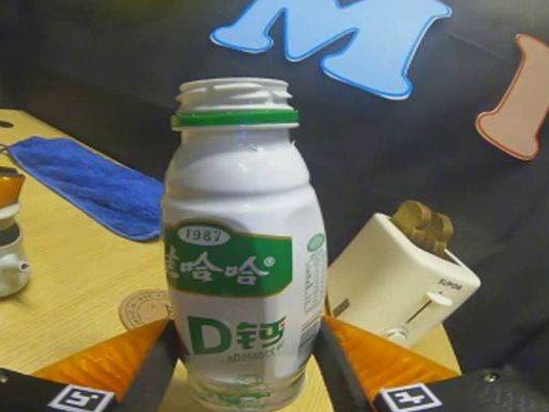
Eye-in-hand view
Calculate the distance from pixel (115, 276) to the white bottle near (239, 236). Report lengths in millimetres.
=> It comes to 257 millimetres.
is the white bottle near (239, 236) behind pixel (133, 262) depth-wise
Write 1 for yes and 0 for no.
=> 0
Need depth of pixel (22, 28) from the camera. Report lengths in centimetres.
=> Looks like 47.2 centimetres.
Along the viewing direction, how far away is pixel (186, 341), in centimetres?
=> About 11.3 centimetres from the camera.
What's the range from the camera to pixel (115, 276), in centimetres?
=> 29.1 centimetres, roughly.
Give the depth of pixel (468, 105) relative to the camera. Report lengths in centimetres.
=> It's 44.2 centimetres away.
